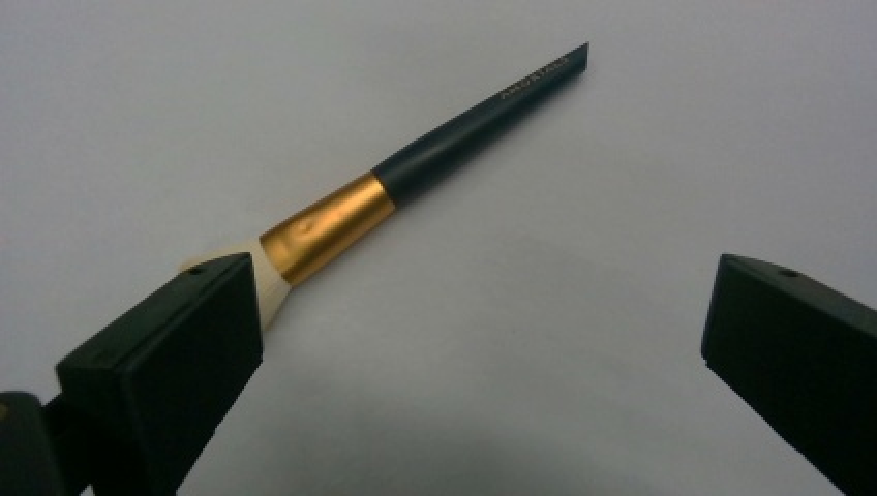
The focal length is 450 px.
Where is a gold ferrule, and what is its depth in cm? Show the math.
Position in the image: (303, 242)
Endpoints: (273, 265), (382, 186)
Span in the image = √((382 − 273)² + (265 − 186)²) = 135 px
Physical span ≈ 4.6 cm
Depth = focal length × physical span ÷ span in the image = 450 × 4.6 ÷ 135 = 15.3 cm
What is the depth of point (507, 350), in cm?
15.6
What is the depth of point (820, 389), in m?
0.069
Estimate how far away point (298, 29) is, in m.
0.194
